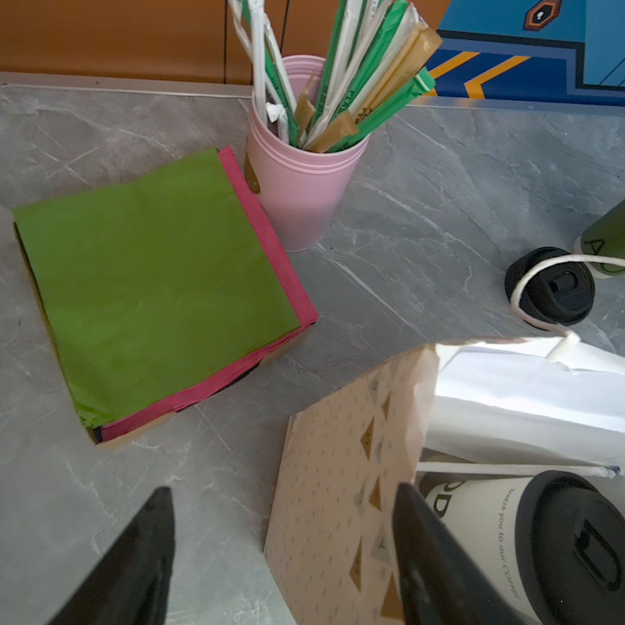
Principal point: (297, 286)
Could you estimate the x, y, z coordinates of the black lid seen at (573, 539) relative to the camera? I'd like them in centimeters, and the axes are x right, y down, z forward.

16.3, 13.5, 22.0

